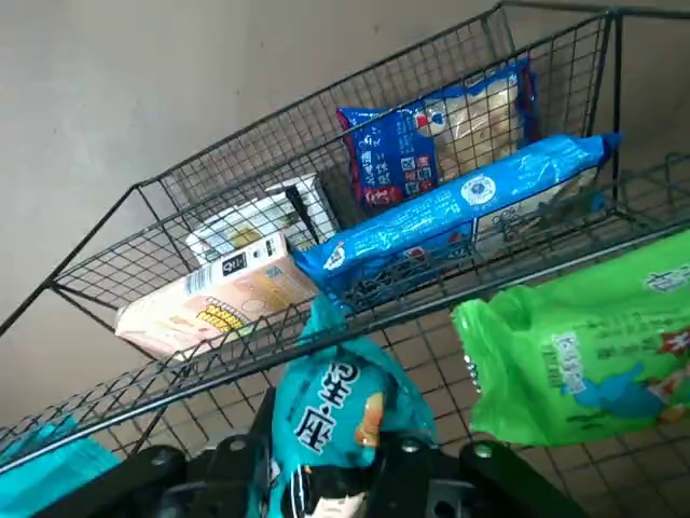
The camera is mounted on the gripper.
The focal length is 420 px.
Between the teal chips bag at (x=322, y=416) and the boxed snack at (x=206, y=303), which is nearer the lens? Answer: The teal chips bag is nearer.
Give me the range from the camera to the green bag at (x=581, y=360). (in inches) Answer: Somewhere near 4.3 in.
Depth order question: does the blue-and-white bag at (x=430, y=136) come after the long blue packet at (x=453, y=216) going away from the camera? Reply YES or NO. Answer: YES
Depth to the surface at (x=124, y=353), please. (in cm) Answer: Depth: 58.3 cm.
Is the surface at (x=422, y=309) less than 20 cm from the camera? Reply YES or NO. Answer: YES
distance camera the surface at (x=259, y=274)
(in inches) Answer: 12.2 in.
